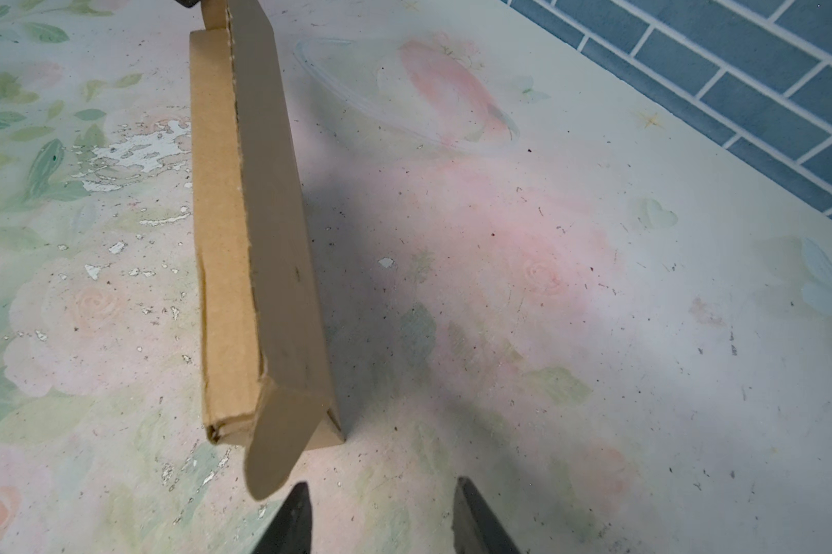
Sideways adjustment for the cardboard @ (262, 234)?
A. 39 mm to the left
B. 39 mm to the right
A. 39 mm to the left
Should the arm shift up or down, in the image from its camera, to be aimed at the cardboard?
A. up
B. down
A. up
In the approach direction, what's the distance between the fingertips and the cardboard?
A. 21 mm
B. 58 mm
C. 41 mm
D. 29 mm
B. 58 mm
